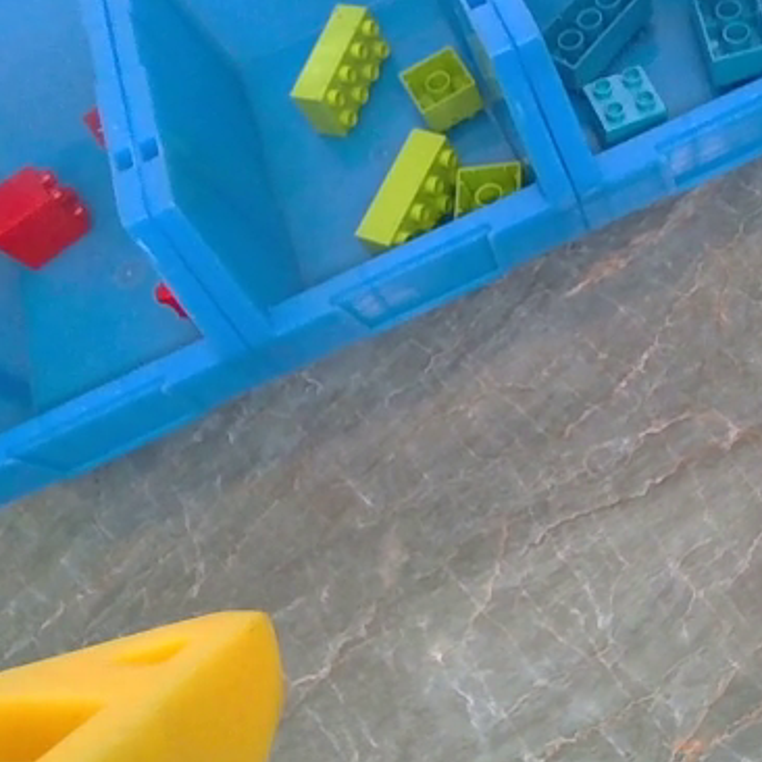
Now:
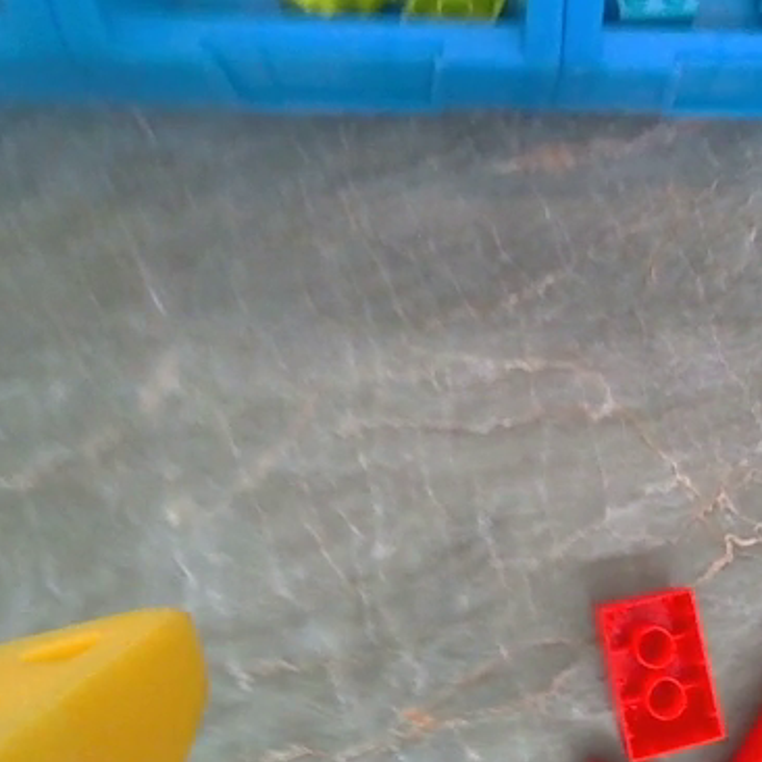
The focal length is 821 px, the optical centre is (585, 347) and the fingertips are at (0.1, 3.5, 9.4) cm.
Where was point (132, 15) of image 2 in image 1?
[280, 303]
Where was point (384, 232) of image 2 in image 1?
[506, 378]
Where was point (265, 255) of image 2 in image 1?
[427, 433]
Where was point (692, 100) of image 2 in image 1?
[689, 173]
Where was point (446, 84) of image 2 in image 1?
[504, 250]
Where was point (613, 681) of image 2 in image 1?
out of view
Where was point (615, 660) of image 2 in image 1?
out of view
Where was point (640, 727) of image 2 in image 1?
out of view
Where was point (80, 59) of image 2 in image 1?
[257, 348]
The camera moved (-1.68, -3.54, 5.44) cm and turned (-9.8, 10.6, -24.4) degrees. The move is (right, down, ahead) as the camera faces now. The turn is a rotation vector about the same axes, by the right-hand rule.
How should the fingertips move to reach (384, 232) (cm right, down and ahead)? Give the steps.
In image 1: (506, 378)
Lens distortion: small
Without the rotation = (506, 378) rotated by (9.8, -10.6, 24.4) degrees = (375, 169)
Parallax in y = 169 - 232 = -63 px
Pixels from centre = 169 - 347 = -178 px
Depth = (focal length * move down - pixels from centre * move ahead) / parallax = (821 * (-3.54) - (-178) * 5.44) / (-63) = (-2906.34 - (-968.32)) / (-63) = -1938.02 / (-63) = 30.8 cm
Right of the camera = (x - centre x) * depth / focal length = (384 - 585) * 30.8 / 821 = -7.5 cm
Down from the camera = (y - centre y) * depth / focal length = (232 - 347) * 30.8 / 821 = -4.3 cm
Offset = (right, down, depth) - fingertips = (-7.5, -4.3, 30.8) - (0.1, 3.5, 9.4) = (-7.6, -7.8, 21.4) cm
Between the fingers? no
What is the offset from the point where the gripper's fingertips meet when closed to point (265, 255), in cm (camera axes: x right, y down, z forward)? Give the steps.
In image 1: (427, 433)
Lens distortion: small
Without the rotation = (427, 433) rotated by (9.8, -10.6, 24.4) degrees = (272, 186)
Parallax in y = 186 - 255 = -69 px
Pixels from centre = 186 - 347 = -161 px
Depth = (focal length * move down - pixels from centre * move ahead) / parallax = (821 * (-3.54) - (-161) * 5.44) / (-69) = (-2906.34 - (-875.84)) / (-69) = -2030.5 / (-69) = 29.4 cm
Right of the camera = (x - centre x) * depth / focal length = (265 - 585) * 29.4 / 821 = -11.5 cm
Down from the camera = (y - centre y) * depth / focal length = (255 - 347) * 29.4 / 821 = -3.3 cm
Offset = (right, down, depth) - fingertips = (-11.5, -3.3, 29.4) - (0.1, 3.5, 9.4) = (-11.6, -6.8, 20.0) cm
Between the fingers? no
